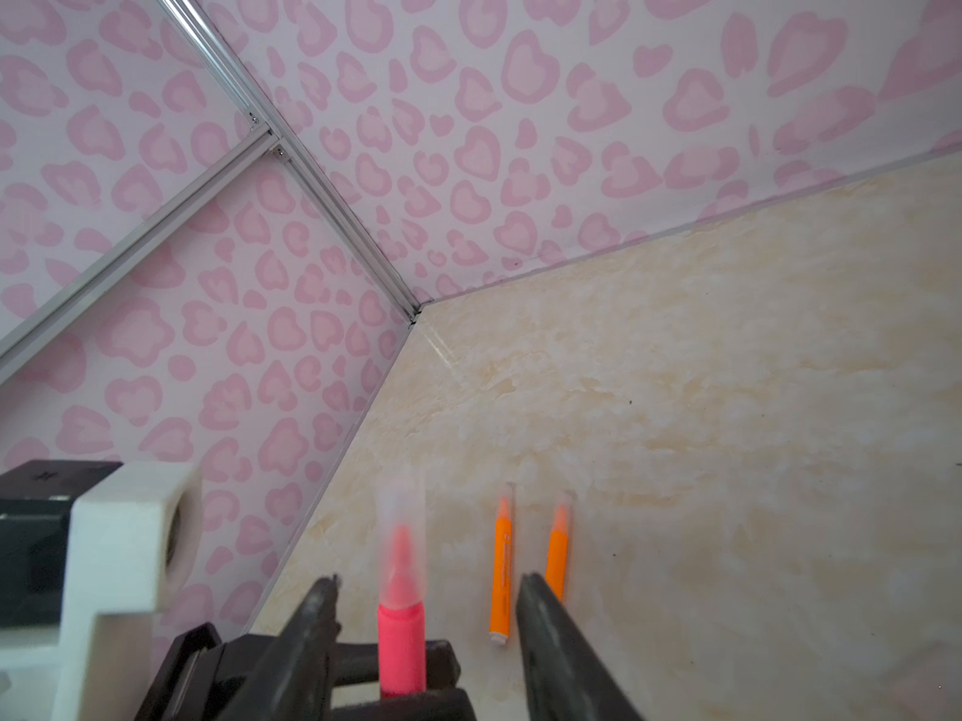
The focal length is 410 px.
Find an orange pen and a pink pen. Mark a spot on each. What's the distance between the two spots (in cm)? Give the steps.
Orange pen: at (502, 545), depth ≈ 37.9 cm
Pink pen: at (397, 575), depth ≈ 12.4 cm
Difference in the image plane ≈ 12.5 cm
Depth difference = 37.9 − 12.4 = 25.5 cm
Distance = √(difference in the image plane² + depth difference²) = √(12.5² + 25.5²) = 28.4 cm
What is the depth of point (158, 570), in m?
0.10
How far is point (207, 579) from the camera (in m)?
0.58
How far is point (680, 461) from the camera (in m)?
0.34
